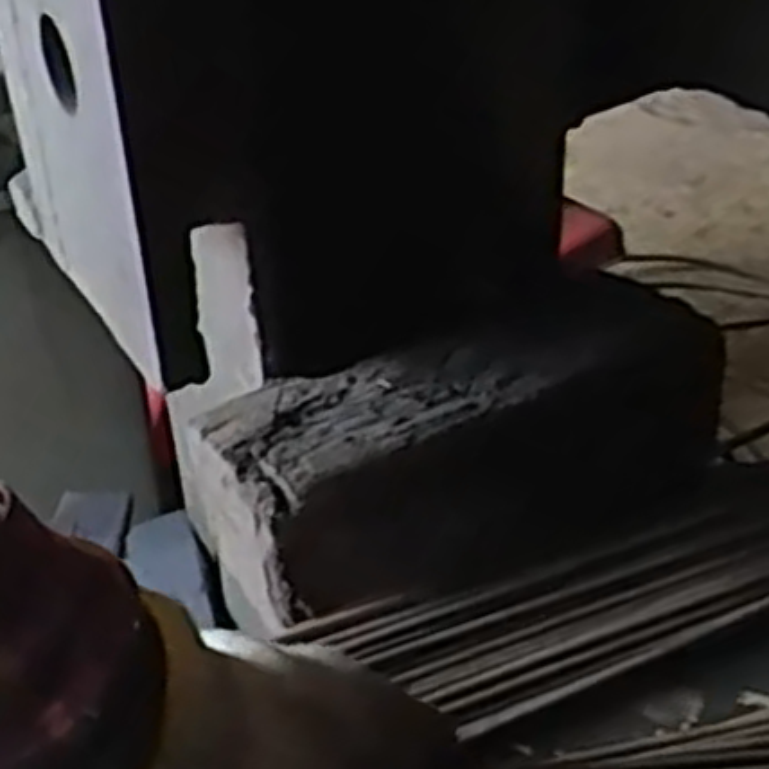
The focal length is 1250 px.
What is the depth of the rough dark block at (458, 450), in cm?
54.3
